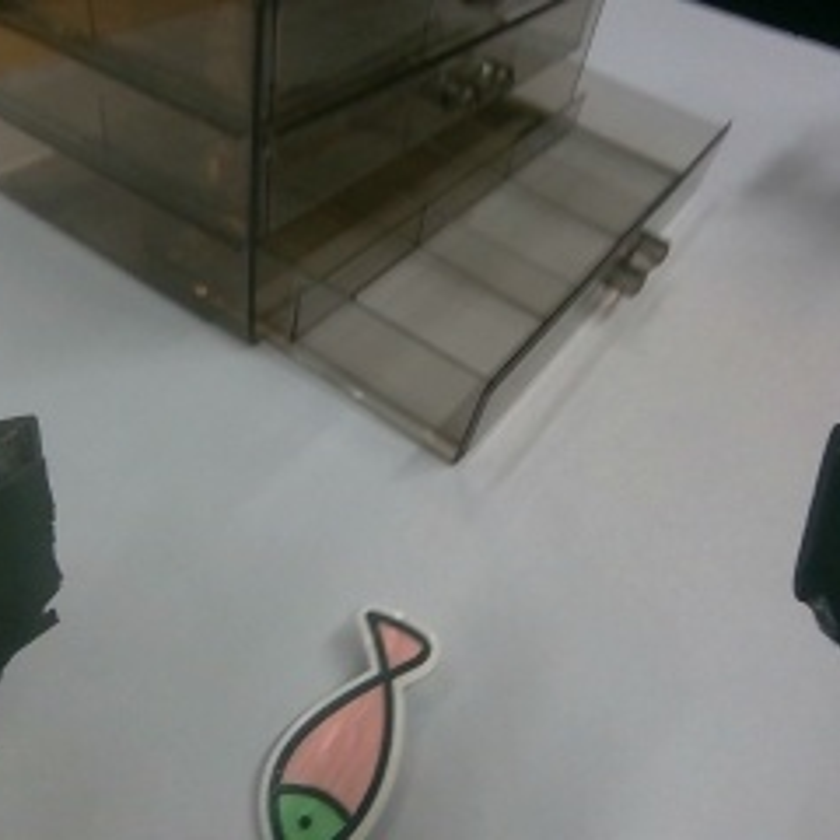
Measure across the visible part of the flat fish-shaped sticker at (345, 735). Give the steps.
Real size ≈ 2.0 cm
Edges: (306, 715), (396, 761)
Size in the image = sqrt((396 - 306)^2 + (761 - 715)^2) = 101 px
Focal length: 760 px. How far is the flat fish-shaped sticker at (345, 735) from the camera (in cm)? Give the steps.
Depth = focal length * real size / size in the image = 760 * 2.0 / 101 = 15.0 cm
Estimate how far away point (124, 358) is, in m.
0.231
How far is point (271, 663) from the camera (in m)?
0.171
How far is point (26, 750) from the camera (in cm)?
15.3
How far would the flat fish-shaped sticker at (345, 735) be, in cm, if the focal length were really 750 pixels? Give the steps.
Depth = focal length * real size / size in the image = 750 * 2.0 / 101 = 14.9 cm
